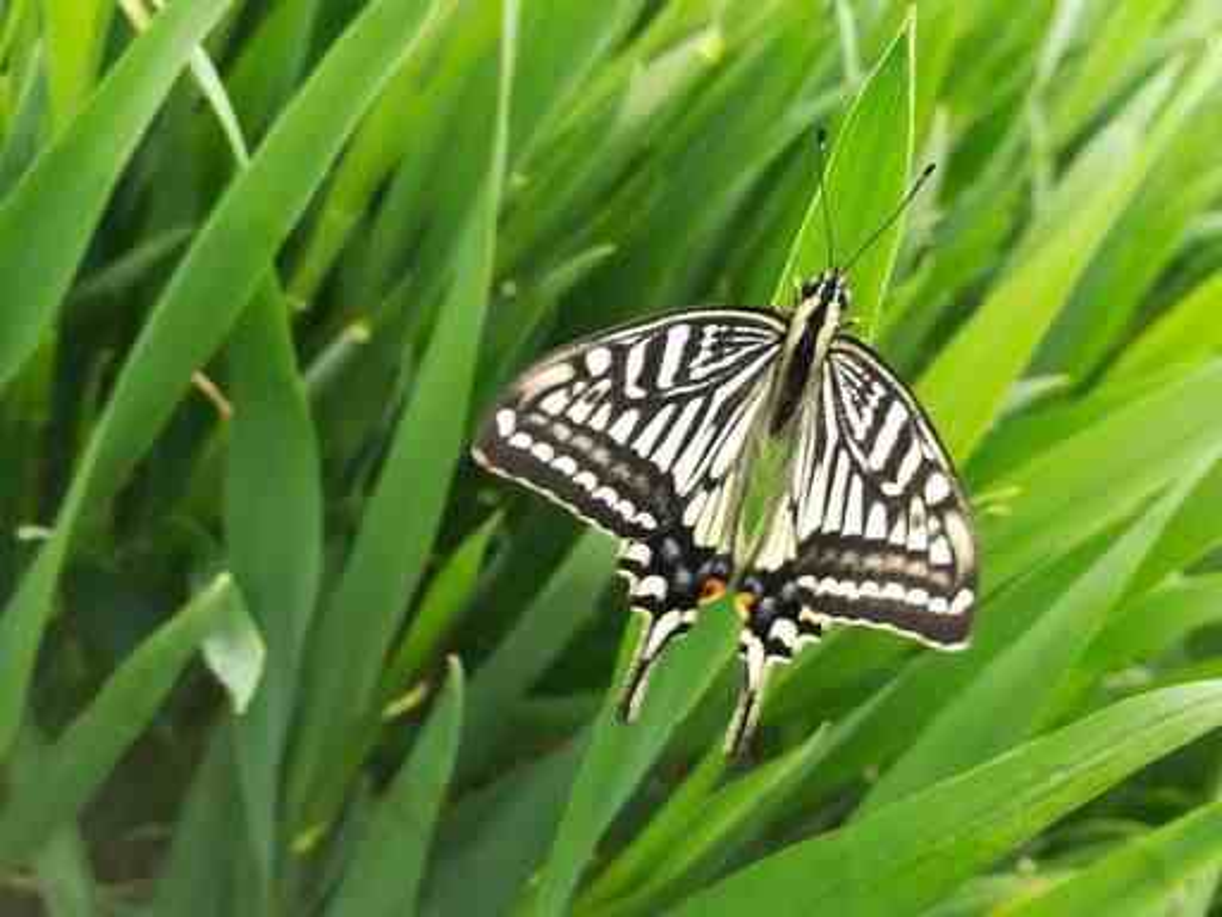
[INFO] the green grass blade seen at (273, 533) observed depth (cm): 43
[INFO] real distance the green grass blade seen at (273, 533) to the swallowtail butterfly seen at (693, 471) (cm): 7
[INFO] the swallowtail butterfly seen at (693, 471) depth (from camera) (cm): 41
